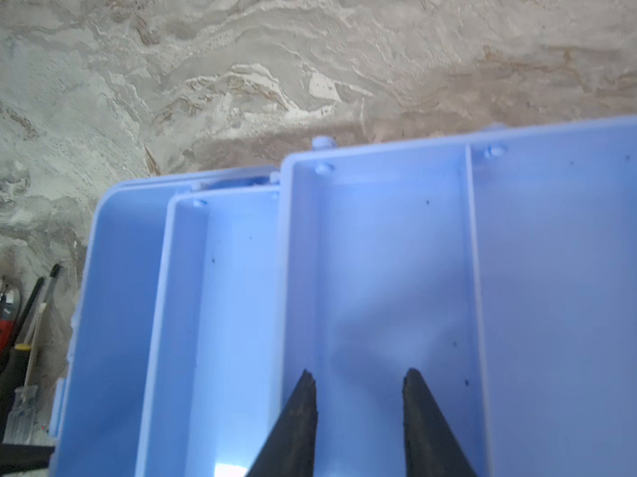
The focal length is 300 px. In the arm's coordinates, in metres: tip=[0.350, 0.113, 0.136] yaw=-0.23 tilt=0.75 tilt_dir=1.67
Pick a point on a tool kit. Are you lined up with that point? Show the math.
Tool kit: at (543, 269)
Spot straight below the gripper: (364, 374)
Gap right in the picture ≈ 0.066 m
Gap up in the picture ≈ 0.035 m
Picture right, in the arm's axes = (cos(yaw), sin(yaw)) = (cos(-0.23), sin(-0.23)) = (0.974, -0.228)
Picture up, in the arm's axes = (-sin(yaw), cos(yaw)) = (0.228, 0.974)
Move = gap right * picture right + gap up * picture up = 0.066 * (0.974, -0.228) + 0.035 * (0.228, 0.974) = (0.072, 0.019) m
Target = tip + move = (0.350, 0.113) + (0.072, 0.019) = (0.422, 0.132) m
Distance to move = sqrt(0.072^2 + 0.019^2) = 0.074 m
Lined up (within 0.02 m)? 0.074 >= 0.02, so no
